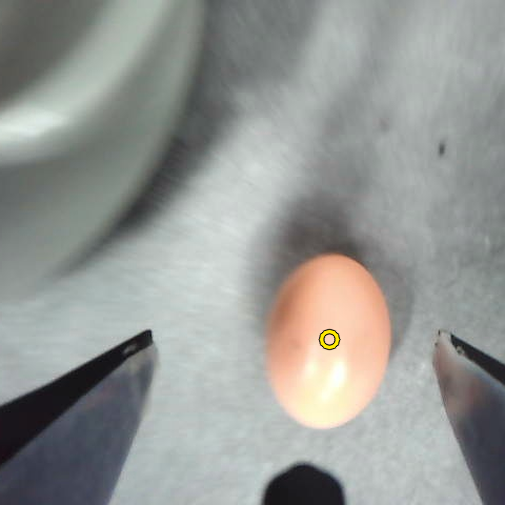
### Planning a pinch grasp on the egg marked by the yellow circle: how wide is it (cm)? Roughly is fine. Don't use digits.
Four centimetres

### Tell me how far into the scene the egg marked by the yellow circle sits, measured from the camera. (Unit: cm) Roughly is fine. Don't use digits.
Sixteen centimetres

